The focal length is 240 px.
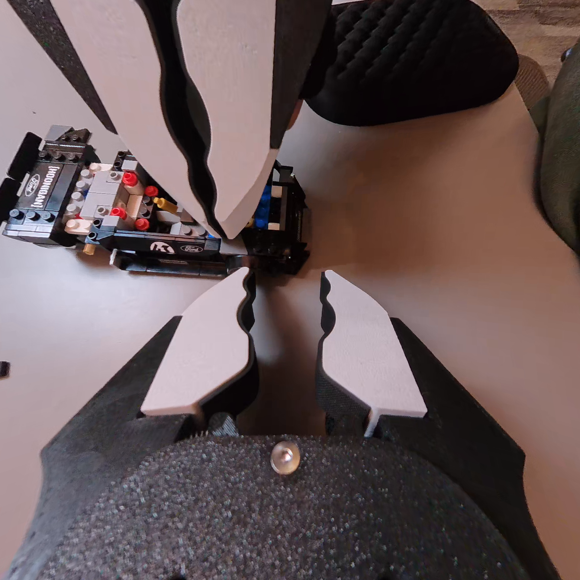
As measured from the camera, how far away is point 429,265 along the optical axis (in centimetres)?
16.0

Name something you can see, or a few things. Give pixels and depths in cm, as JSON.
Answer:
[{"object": "black lego car", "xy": [103, 216], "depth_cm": 13.7}]

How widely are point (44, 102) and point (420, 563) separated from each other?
1.087 ft

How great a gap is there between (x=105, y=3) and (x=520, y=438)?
239 millimetres

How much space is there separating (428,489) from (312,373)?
94 millimetres

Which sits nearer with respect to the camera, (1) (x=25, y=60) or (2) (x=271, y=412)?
(2) (x=271, y=412)

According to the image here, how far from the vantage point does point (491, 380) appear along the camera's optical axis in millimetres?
138

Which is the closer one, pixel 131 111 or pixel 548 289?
pixel 131 111

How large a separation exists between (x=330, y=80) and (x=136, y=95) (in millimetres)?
166

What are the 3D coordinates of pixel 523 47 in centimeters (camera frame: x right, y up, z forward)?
(127.1, 131.5, 132.1)

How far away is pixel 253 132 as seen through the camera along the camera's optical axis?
83mm

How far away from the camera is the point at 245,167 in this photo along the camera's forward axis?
0.092m

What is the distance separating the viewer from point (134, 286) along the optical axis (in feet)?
0.495

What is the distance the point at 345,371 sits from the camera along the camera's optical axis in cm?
7.2

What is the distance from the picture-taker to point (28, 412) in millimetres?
128

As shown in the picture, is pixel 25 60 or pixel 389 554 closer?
pixel 389 554

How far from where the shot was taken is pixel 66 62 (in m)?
0.074

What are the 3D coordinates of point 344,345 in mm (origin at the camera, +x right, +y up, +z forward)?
(18, -18, 81)
